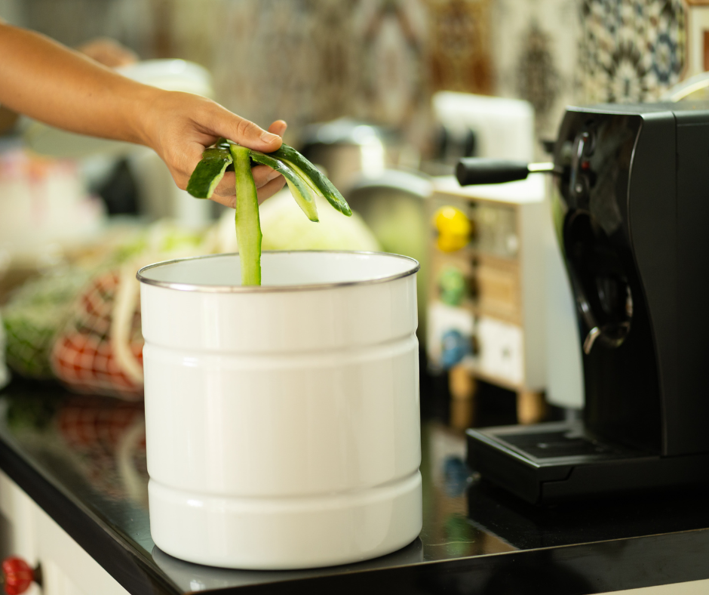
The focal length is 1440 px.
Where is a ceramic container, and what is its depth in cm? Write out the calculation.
Position in the image: (283, 408)
Edge pixels: (283, 254), (283, 566)
Size in the image = 566 - 254 = 312 px
Real size ~ 24.0 cm
Depth = focal length * real size / size in the image = 1440 * 24.0 / 312 = 110.8 cm
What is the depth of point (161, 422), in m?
1.142
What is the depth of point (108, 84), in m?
1.322
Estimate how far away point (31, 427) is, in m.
1.635
